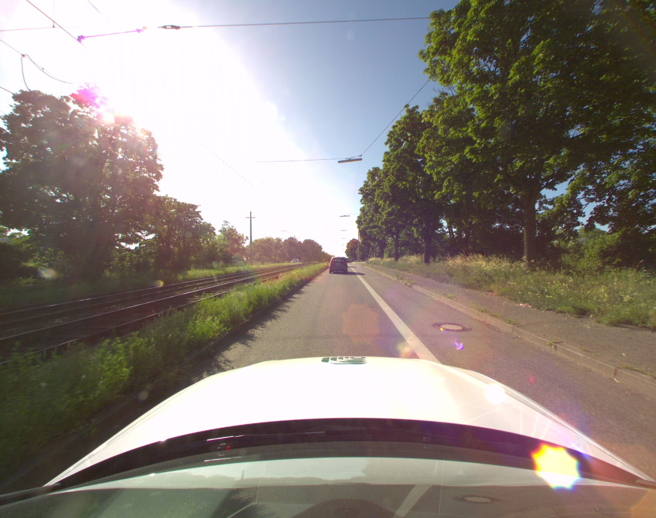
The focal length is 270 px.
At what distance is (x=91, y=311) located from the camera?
7.62m

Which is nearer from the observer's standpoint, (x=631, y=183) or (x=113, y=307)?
(x=113, y=307)

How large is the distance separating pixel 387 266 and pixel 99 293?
23.9 metres

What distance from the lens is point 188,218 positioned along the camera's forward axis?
42.5 m

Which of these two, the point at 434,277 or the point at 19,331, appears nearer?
the point at 19,331

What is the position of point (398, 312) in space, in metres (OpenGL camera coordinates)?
(1.89, -1.38, -7.12)

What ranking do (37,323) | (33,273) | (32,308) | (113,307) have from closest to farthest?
1. (37,323)
2. (113,307)
3. (32,308)
4. (33,273)

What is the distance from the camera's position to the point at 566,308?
5.85 metres

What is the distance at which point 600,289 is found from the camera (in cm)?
596

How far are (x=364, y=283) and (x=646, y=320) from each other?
10.7 meters

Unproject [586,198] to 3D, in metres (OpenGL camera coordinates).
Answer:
(10.80, 2.50, -10.76)

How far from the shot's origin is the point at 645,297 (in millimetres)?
5026

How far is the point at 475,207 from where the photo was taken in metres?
17.1

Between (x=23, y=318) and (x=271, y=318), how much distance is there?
6.85 meters

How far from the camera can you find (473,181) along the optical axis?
908 centimetres

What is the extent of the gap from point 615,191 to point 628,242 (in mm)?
4215

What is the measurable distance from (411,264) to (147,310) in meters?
18.3

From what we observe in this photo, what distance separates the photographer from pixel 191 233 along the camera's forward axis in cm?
3616

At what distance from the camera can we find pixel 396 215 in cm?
2057

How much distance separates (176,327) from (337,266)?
19.5 metres

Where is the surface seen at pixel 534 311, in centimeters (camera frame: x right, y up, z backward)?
(489, -123, -621)

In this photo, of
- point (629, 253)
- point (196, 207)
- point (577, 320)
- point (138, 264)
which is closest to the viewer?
point (577, 320)

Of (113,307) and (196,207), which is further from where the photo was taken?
(196,207)
